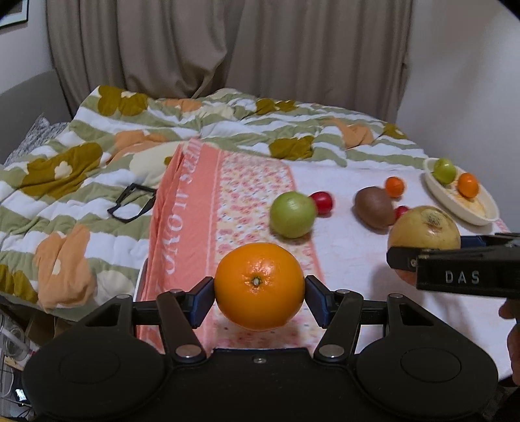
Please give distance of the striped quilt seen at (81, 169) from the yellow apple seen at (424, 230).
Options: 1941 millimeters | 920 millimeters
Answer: 920 millimeters
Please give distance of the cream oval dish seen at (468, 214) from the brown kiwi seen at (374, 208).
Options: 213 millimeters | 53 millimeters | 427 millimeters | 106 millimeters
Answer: 213 millimeters
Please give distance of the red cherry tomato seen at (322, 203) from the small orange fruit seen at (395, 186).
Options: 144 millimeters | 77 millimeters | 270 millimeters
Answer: 144 millimeters
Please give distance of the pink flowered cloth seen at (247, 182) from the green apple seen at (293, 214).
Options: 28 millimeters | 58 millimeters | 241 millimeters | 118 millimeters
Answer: 118 millimeters
